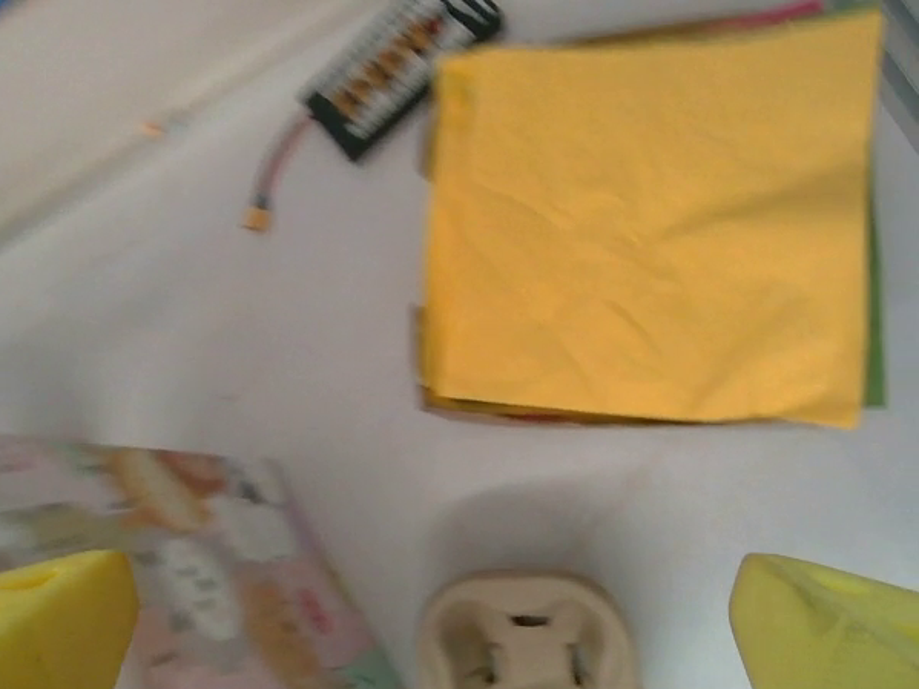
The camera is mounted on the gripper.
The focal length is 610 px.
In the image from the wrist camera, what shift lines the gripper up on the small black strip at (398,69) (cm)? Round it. Left: 2 cm; up: 7 cm
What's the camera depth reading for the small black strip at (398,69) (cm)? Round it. 42 cm
